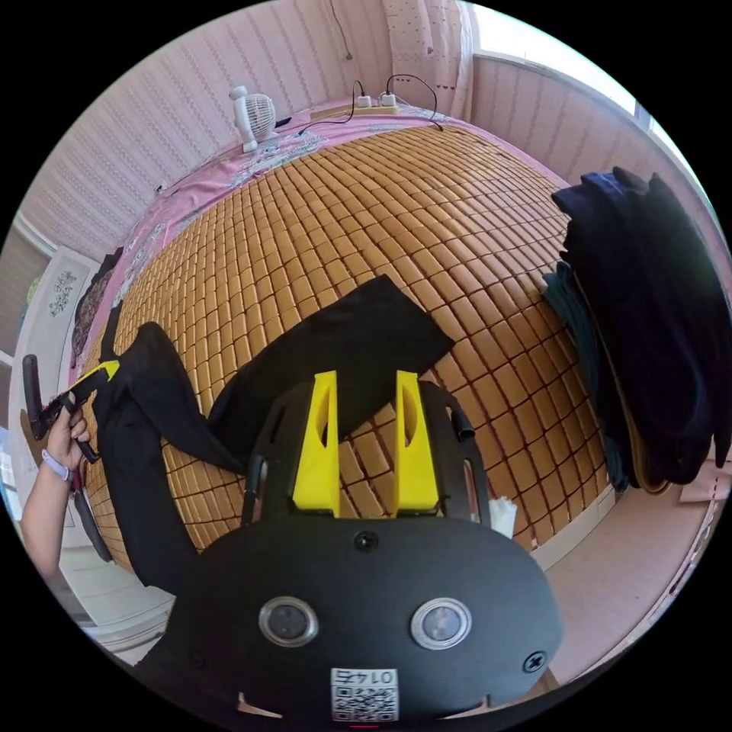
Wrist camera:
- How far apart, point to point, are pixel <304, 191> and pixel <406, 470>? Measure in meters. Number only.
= 0.432
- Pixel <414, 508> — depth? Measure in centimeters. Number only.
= 5.7
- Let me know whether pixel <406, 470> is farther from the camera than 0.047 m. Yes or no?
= Yes.
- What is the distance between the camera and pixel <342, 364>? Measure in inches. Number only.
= 7.8
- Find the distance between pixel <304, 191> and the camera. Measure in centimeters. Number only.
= 28.7
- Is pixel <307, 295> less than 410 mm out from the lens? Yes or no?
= Yes.
